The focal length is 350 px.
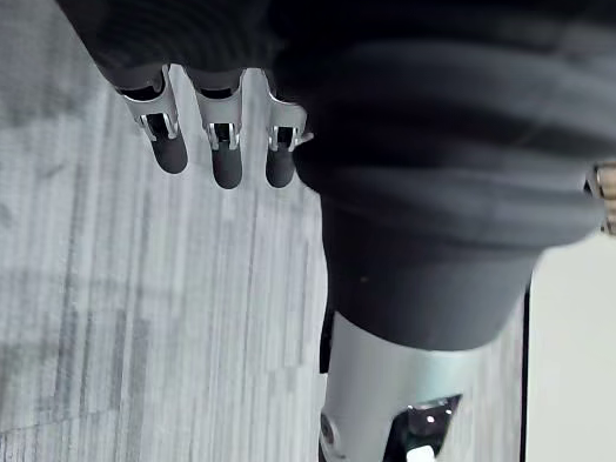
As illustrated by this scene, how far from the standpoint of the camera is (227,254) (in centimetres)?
67.3

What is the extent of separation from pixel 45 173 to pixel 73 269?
14.0cm

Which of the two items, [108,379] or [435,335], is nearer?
[435,335]

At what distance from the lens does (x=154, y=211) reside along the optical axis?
578 mm

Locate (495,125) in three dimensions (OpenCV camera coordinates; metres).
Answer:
(0.027, -0.015, 0.052)

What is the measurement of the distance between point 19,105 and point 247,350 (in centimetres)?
54.3

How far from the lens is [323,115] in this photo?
62 millimetres

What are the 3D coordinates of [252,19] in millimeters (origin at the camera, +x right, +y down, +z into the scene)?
(-10, -37, 62)

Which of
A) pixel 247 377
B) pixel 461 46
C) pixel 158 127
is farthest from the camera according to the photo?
pixel 247 377

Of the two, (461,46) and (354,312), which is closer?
(461,46)

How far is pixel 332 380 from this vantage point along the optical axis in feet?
0.393

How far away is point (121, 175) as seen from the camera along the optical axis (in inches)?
21.32

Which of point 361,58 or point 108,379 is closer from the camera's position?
point 361,58

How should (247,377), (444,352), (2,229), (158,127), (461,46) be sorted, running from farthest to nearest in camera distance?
1. (247,377)
2. (2,229)
3. (158,127)
4. (444,352)
5. (461,46)

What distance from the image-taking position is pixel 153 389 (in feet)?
1.893

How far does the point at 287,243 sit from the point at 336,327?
2.291 feet

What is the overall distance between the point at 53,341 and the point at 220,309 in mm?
260

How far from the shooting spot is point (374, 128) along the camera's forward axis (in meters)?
0.058

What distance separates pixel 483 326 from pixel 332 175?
4.0 centimetres

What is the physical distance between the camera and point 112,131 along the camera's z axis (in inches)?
20.98

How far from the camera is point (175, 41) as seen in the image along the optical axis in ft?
0.228

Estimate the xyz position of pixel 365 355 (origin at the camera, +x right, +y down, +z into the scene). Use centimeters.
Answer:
(1.2, 2.5, 7.3)

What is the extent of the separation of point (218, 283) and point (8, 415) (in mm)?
337
